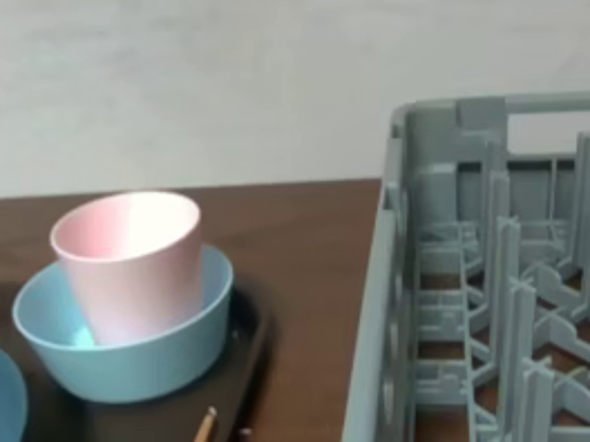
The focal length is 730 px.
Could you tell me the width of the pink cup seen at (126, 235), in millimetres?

68 millimetres

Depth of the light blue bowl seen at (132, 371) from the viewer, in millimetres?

363 millimetres

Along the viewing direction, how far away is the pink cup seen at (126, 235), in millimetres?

392 millimetres

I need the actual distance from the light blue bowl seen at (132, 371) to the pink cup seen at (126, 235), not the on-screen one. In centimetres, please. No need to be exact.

8 centimetres

